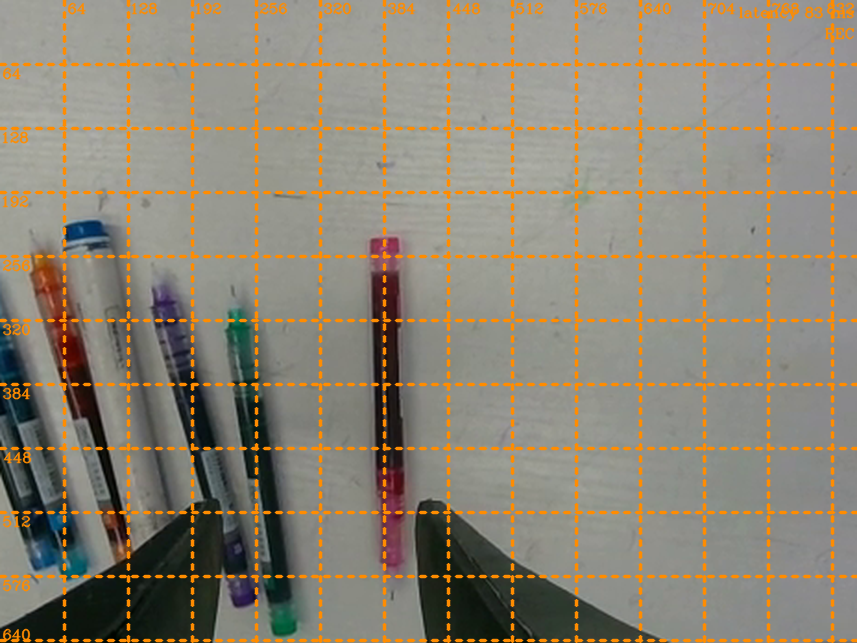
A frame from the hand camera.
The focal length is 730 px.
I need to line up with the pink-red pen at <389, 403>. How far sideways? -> 0.02m to the right.
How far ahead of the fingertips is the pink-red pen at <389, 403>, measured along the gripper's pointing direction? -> Estimated 0.07m.
